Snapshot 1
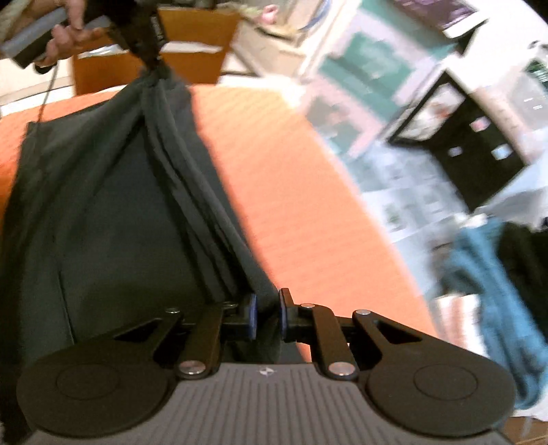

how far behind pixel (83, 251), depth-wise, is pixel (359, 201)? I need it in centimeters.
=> 21.1
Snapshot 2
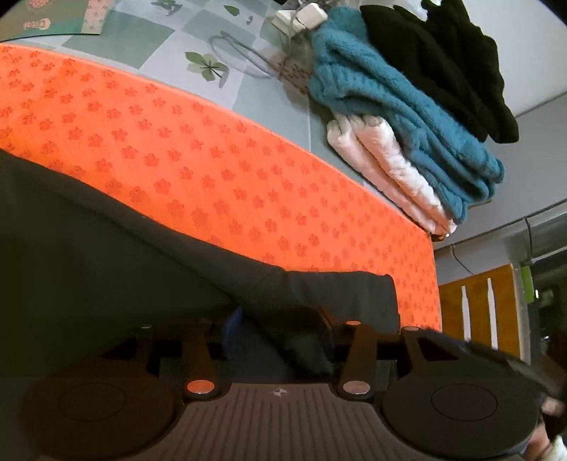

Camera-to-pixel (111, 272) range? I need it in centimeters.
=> 12.6
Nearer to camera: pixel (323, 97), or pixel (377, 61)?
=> pixel (377, 61)
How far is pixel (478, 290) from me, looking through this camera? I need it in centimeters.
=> 79.6
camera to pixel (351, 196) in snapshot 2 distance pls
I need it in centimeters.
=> 30.0
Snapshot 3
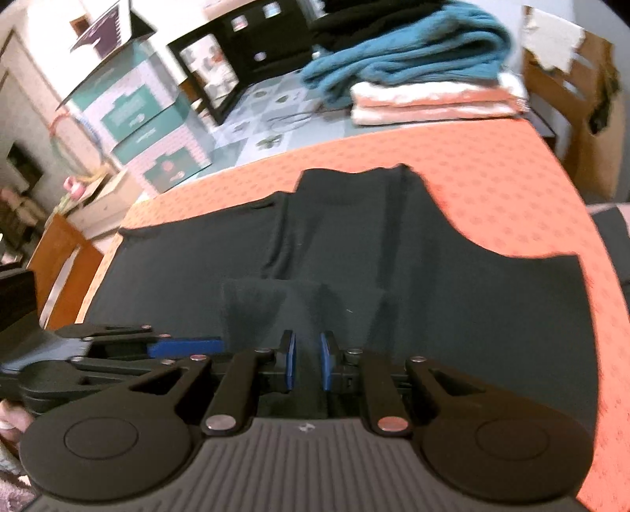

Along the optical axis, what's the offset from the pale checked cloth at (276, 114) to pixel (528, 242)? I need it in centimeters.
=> -34.8
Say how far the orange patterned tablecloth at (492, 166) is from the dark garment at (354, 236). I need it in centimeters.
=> 20.5
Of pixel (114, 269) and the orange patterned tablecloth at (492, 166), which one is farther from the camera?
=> pixel (114, 269)
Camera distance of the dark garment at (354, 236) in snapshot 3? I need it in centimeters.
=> 27.5
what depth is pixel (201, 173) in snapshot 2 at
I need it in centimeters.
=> 18.6
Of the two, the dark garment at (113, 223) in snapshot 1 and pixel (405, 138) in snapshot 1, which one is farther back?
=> pixel (405, 138) in snapshot 1
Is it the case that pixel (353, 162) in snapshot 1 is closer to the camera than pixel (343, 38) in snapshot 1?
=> No.
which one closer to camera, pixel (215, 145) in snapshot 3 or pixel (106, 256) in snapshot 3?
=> pixel (106, 256) in snapshot 3
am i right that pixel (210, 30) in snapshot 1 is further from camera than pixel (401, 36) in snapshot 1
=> Yes.
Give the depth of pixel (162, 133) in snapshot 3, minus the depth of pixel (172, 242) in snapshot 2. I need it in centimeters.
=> 31.1
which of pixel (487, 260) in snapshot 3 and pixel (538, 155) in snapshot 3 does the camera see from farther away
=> pixel (538, 155) in snapshot 3
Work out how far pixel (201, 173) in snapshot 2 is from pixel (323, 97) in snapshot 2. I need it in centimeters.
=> 18.4
